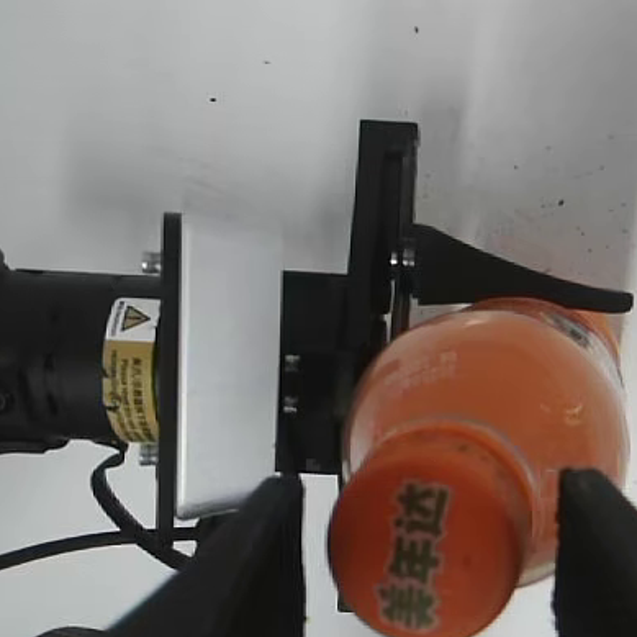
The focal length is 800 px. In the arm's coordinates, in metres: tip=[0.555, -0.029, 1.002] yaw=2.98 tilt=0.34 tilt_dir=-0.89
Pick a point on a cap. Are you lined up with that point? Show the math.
Cap: at (428, 547)
Where the gripper would land: (431, 532)
Gap right in the image ≈ 0.003 m
Gap up in the image ≈ 0.002 m
Image right, in the arm's axes = (cos(yaw), sin(yaw)) = (cos(2.98), sin(2.98)) = (-0.987, 0.161)
Image up, in the arm's axes = (-sin(yaw), cos(yaw)) = (-0.161, -0.987)
Move = gap right × image right + gap up × image up = 0.003 × (-0.987, 0.161) + 0.002 × (-0.161, -0.987) = (-0.003, -0.001) m
Goal = tip + move = (0.555, -0.029) + (-0.003, -0.001) = (0.552, -0.030) m
Length of the move = √((-0.003)² + (-0.001)²) = 0.003 m
Lined up (within 0.02 m)? 0.003 < 0.02, so yes
